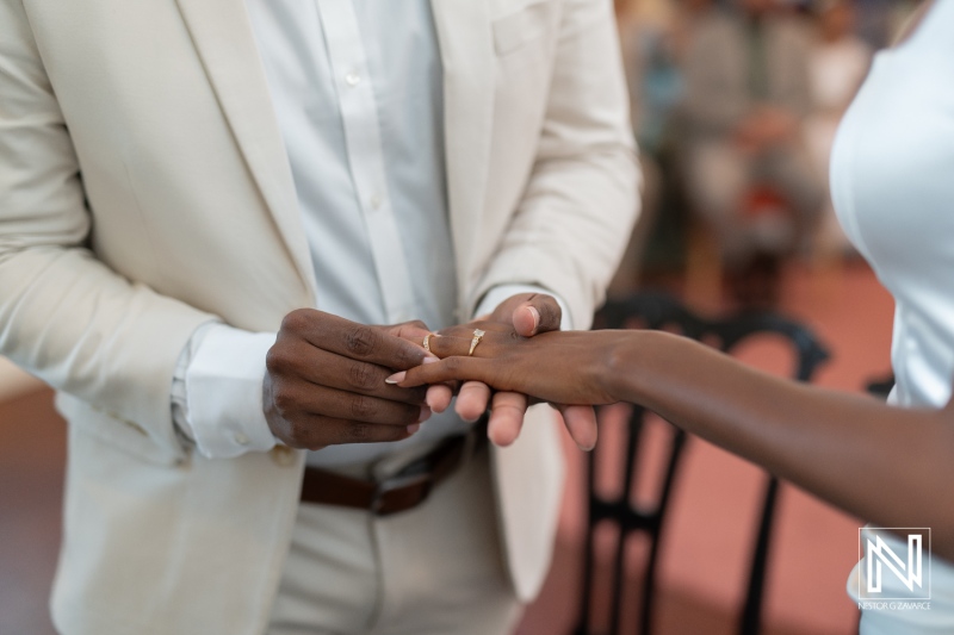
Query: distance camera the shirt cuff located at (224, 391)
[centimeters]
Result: About 90.6 cm from the camera.
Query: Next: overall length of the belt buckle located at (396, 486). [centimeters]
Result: My estimate is 5.0 cm.
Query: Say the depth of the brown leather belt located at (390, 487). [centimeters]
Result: About 99.9 cm from the camera.
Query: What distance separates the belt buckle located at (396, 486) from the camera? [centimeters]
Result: About 100.1 cm from the camera.
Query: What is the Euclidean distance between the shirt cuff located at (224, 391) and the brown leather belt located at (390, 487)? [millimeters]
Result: Looks like 163 mm.
